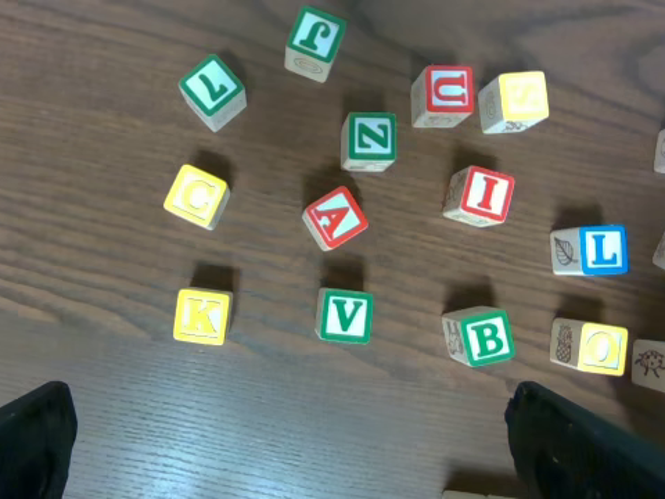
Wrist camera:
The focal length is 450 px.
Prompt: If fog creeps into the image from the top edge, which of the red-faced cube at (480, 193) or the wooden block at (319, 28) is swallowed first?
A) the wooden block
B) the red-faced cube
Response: A) the wooden block

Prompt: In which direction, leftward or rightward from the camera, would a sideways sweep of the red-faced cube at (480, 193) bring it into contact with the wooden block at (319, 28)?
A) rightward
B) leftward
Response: B) leftward

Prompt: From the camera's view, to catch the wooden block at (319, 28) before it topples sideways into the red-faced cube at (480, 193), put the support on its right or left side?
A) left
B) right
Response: B) right

